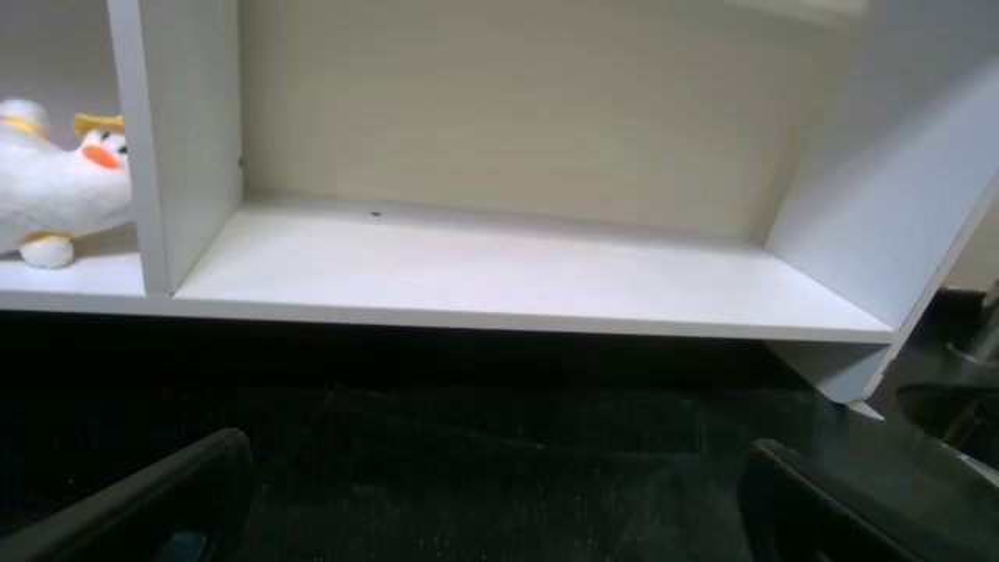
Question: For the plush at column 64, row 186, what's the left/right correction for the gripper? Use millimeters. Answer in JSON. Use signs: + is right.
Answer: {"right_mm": -249}

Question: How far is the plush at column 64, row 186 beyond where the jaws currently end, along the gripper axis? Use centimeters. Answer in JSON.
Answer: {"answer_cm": 20.2}

